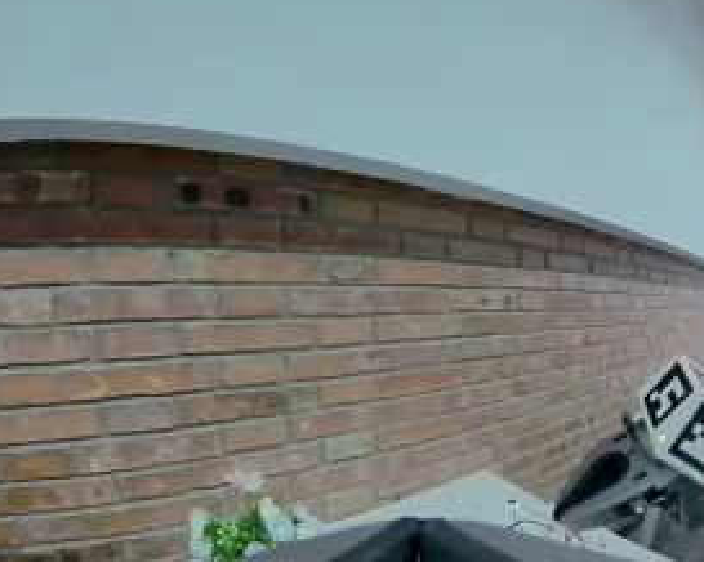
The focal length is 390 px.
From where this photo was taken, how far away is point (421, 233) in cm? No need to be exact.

82 centimeters

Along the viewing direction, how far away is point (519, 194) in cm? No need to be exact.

76 centimeters

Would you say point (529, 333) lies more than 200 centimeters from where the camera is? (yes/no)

no

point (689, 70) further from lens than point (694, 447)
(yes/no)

yes

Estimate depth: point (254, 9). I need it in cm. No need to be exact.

51 centimeters

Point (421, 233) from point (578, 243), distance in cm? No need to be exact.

60 centimeters

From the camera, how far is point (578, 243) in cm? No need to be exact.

108 centimeters

